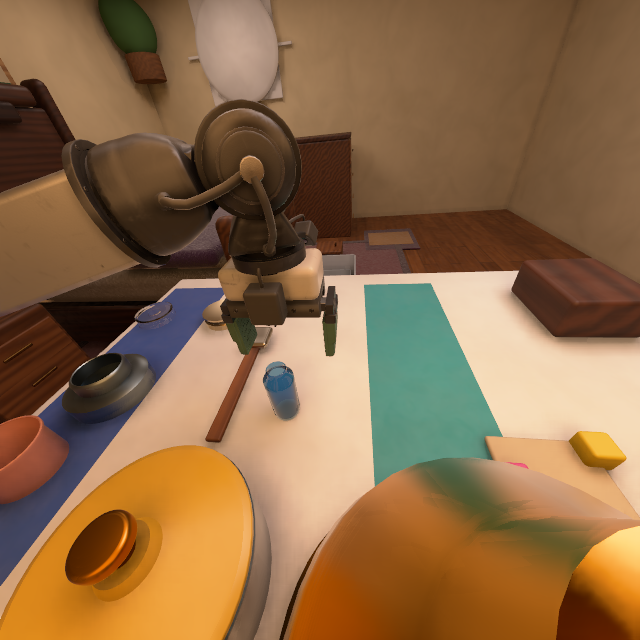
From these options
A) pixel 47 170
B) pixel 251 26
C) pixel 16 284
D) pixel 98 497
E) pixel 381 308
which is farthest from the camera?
pixel 251 26

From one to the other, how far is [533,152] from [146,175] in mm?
4456

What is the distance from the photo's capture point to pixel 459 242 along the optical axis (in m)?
2.855

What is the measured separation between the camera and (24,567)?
0.252m

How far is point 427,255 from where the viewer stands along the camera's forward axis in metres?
2.662

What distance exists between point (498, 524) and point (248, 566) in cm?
18.6

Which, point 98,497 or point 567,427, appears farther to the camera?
point 567,427

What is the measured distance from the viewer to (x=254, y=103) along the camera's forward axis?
6.19 inches

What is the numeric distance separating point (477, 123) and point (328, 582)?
14.349ft

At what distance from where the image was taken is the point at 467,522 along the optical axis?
0.270ft

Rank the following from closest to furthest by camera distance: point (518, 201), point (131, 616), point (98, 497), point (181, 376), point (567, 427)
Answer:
point (131, 616) < point (98, 497) < point (567, 427) < point (181, 376) < point (518, 201)

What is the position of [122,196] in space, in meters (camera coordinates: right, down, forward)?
(-0.125, -0.078, 0.160)

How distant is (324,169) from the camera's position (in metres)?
2.844

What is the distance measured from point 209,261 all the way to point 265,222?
126.2 cm

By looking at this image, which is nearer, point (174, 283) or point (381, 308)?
point (381, 308)

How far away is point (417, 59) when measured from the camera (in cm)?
282.7

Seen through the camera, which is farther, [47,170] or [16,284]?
[47,170]

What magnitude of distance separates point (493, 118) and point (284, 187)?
168.57 inches

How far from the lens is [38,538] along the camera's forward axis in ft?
0.888

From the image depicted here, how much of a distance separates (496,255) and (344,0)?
308.2 cm

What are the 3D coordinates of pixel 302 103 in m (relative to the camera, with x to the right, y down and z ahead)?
(-0.220, -2.722, 3.168)

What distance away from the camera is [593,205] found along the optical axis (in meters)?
2.310

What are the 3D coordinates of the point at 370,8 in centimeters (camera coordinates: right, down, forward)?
(52.9, -326.3, 264.0)
